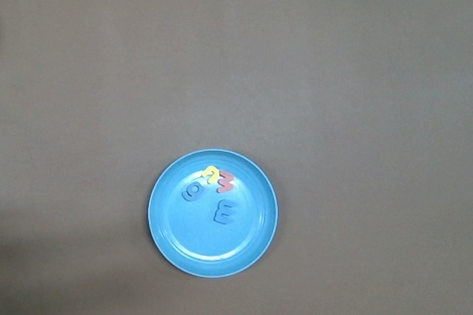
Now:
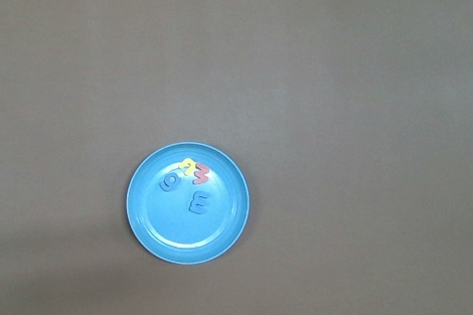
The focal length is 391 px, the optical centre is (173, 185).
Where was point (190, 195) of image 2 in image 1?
[215, 205]
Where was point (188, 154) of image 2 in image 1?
[211, 161]
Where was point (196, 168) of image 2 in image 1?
[220, 176]
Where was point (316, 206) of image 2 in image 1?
[348, 212]
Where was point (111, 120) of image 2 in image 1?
[129, 129]
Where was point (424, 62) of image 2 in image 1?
[460, 54]
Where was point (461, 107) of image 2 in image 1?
out of view
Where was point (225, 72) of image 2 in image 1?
[247, 74]
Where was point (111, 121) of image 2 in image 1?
[129, 130]
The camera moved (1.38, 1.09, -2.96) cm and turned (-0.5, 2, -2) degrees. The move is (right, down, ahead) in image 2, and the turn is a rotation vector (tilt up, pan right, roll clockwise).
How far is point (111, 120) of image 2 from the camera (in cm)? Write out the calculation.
In image 1: (129, 129)
Lens distortion: small
Without the rotation = (129, 129) rotated by (0.5, -2, 2) degrees = (117, 124)
Parallax in x = 117 - 111 = 6 px, too small to triangulate
Depth ≈ 63.9 cm
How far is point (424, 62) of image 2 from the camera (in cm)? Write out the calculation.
In image 1: (460, 54)
Lens distortion: small
Without the rotation = (460, 54) rotated by (0.5, -2, 2) degrees = (445, 63)
Parallax in x = 445 - 424 = 21 px
Pixels from centre = 445 - 173 = 272 px
Depth = (focal length * move right - pixels from centre * move ahead) / parallax = (391 * 1.38 - 272 * (-2.96)) / 21 = (539.58 - (-805.12)) / 21 = 1344.7 / 21 = 64.0 cm
